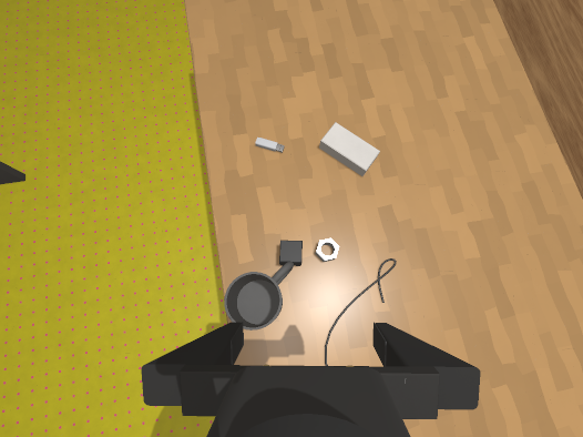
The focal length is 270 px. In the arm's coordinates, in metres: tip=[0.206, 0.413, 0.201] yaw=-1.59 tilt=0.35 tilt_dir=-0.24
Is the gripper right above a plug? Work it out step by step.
Plug: at (269, 144)
Where the gripper would land: (294, 319)
Offset right in the image: about -0.045 m
Offset up in the image: about 0.284 m
Image right, in the arm's axes = (cos(yaw), sin(yaw)) = (cos(-1.59), sin(-1.59)) = (-0.019, -1.000)
Image up, in the arm's axes = (-sin(yaw), cos(yaw)) = (1.000, -0.019)
Move = offset right * image right + offset up * image up = -0.045 * (-0.019, -1.000) + 0.284 * (1.000, -0.019) = (0.285, 0.040) m
Target = tip + move = (0.206, 0.413) + (0.285, 0.040) = (0.491, 0.453) m
Distance to move = sqrt(0.285^2 + 0.040^2) = 0.288 m
Lined up (within 0.02 m)? 0.288 >= 0.02, so no
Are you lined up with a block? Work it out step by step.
Block: at (348, 149)
Where the gripper would land: (294, 319)
Offset right in the image: about 0.085 m
Offset up in the image: about 0.272 m
Image right, in the arm's axes = (cos(yaw), sin(yaw)) = (cos(-1.59), sin(-1.59)) = (-0.019, -1.000)
Image up, in the arm's axes = (-sin(yaw), cos(yaw)) = (1.000, -0.019)
Move = offset right * image right + offset up * image up = 0.085 * (-0.019, -1.000) + 0.272 * (1.000, -0.019) = (0.270, -0.090) m
Target = tip + move = (0.206, 0.413) + (0.270, -0.090) = (0.476, 0.323) m
Distance to move = sqrt(0.270^2 + (-0.090)^2) = 0.285 m
Lined up (within 0.02 m)? 0.285 >= 0.02, so no
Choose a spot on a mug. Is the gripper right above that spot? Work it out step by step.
Mug: at (256, 297)
Where the gripper would land: (294, 319)
Offset right in the image: about -0.058 m
Offset up in the image: about 0.031 m
Image right, in the arm's axes = (cos(yaw), sin(yaw)) = (cos(-1.59), sin(-1.59)) = (-0.019, -1.000)
Image up, in the arm's axes = (-sin(yaw), cos(yaw)) = (1.000, -0.019)
Move = offset right * image right + offset up * image up = -0.058 * (-0.019, -1.000) + 0.031 * (1.000, -0.019) = (0.032, 0.057) m
Target = tip + move = (0.206, 0.413) + (0.032, 0.057) = (0.238, 0.470) m
Distance to move = sqrt(0.032^2 + 0.057^2) = 0.065 m
Lined up (within 0.02 m)? 0.065 >= 0.02, so no
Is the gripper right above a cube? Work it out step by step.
Cube: at (290, 252)
Where the gripper would land: (294, 319)
Offset right in the image: about -0.008 m
Offset up in the image: about 0.095 m
Image right, in the arm's axes = (cos(yaw), sin(yaw)) = (cos(-1.59), sin(-1.59)) = (-0.019, -1.000)
Image up, in the arm's axes = (-sin(yaw), cos(yaw)) = (1.000, -0.019)
Move = offset right * image right + offset up * image up = -0.008 * (-0.019, -1.000) + 0.095 * (1.000, -0.019) = (0.095, 0.006) m
Target = tip + move = (0.206, 0.413) + (0.095, 0.006) = (0.301, 0.419) m
Distance to move = sqrt(0.095^2 + 0.006^2) = 0.095 m
Lined up (within 0.02 m)? 0.095 >= 0.02, so no
